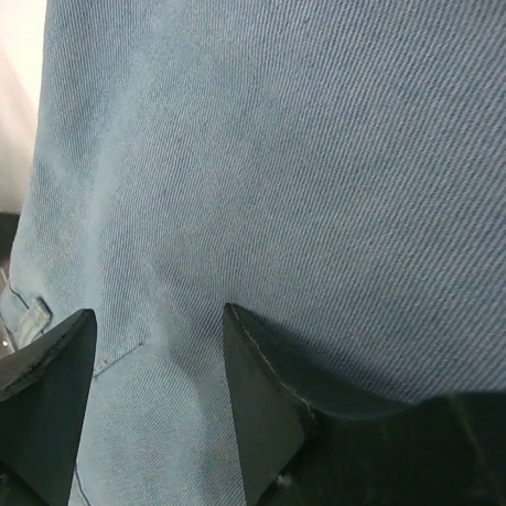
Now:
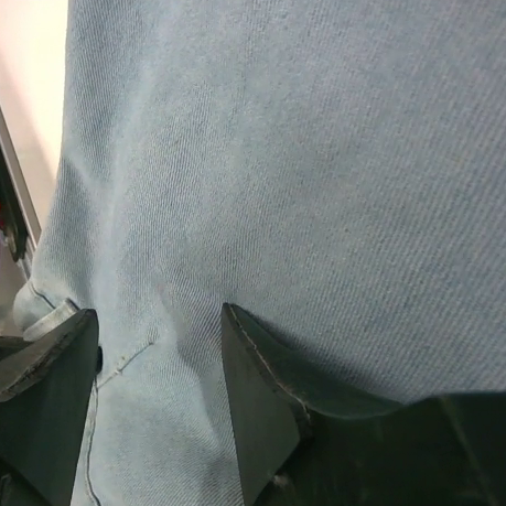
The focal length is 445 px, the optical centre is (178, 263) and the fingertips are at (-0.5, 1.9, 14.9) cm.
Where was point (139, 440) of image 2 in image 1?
[128, 445]
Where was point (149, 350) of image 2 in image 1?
[138, 350]
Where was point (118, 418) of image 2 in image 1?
[102, 423]
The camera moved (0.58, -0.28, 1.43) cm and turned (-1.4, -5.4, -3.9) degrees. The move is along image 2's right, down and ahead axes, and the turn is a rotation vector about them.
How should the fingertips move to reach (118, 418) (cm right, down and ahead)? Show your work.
Match in image 1: (102, 423)
Lens distortion: small
Corrected for the turn = (102, 423) rotated by (1.4, 5.4, 3.9) degrees = (135, 405)
Parallax in x = 135 - 118 = 17 px
Pixels from centre = 135 - 178 = -43 px
Depth = (focal length * move right - pixels from centre * move ahead) / parallax = (445 * 0.58 - (-43) * 1.43) / 17 = (258.1 - (-61.49)) / 17 = 319.59 / 17 = 18.8 cm
Right of the camera = (x - centre x) * depth / focal length = (118 - 178) * 18.8 / 445 = -2.5 cm
Down from the camera = (y - centre y) * depth / focal length = (418 - 263) * 18.8 / 445 = 6.5 cm
From the fingertips = (right, down, depth) - fingertips = (-2.5, 6.5, 18.8) - (-0.5, 1.9, 14.9) = (-2.0, 4.6, 3.9) cm
Between the fingers? no
